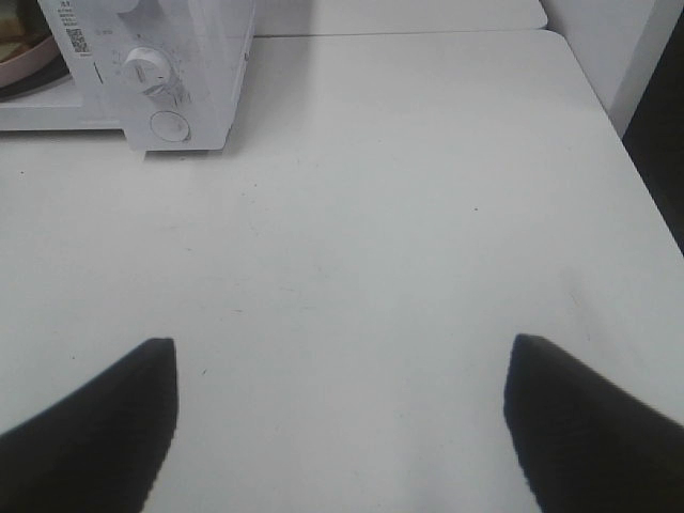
> Would the hand remain short of the microwave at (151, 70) following a 800 mm forward move along its axis?
No.
> lateral/vertical alignment correction for the microwave
Left: 149 mm / up: 42 mm.
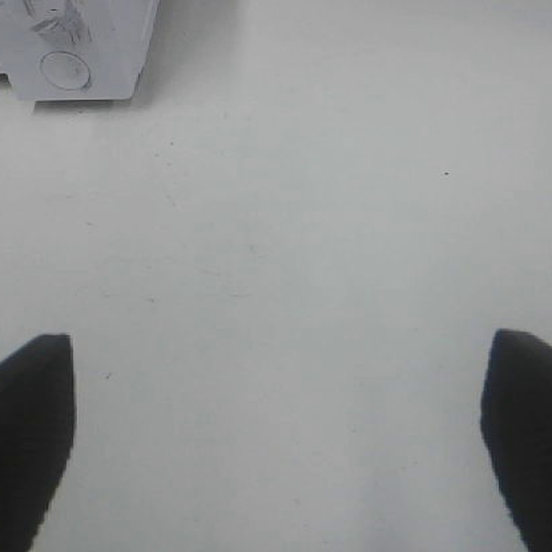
> Would the hand remain short of the round button at (64, 69) following a 170 mm forward move along its axis?
Yes.
